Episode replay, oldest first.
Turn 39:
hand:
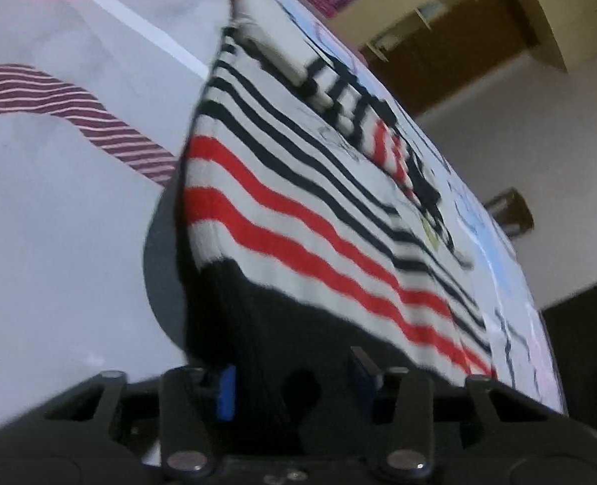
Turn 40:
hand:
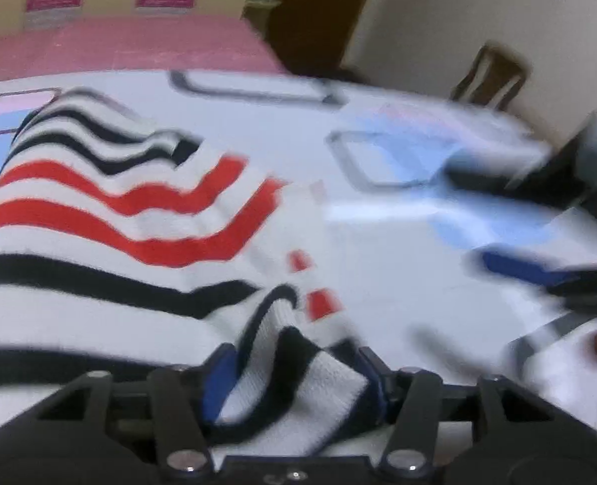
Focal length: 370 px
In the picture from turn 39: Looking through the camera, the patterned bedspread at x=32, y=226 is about ten centimetres away.
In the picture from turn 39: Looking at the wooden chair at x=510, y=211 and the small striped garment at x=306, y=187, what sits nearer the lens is the small striped garment.
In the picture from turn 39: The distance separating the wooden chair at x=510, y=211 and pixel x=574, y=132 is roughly ninety centimetres.
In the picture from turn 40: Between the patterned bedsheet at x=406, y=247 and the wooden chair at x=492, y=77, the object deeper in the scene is the wooden chair.
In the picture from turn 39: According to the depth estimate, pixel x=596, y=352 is one hundred forty centimetres from the camera.
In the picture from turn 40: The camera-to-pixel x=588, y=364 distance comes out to twenty-seven centimetres.
